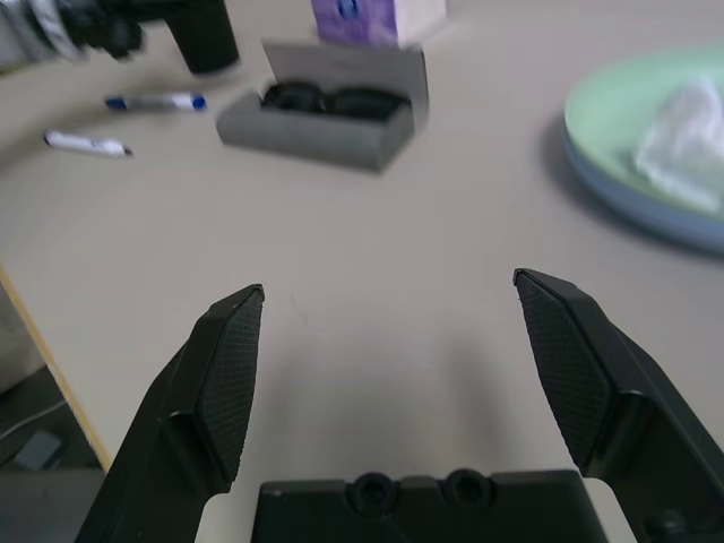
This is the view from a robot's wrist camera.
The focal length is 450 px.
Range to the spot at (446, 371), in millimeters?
201 mm
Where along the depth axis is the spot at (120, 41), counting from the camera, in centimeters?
35.9 cm
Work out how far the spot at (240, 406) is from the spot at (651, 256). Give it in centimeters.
22.3 cm
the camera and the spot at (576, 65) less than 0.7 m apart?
yes
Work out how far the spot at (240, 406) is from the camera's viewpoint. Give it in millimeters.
103 mm
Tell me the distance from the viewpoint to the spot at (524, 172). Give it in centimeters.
29.4 cm
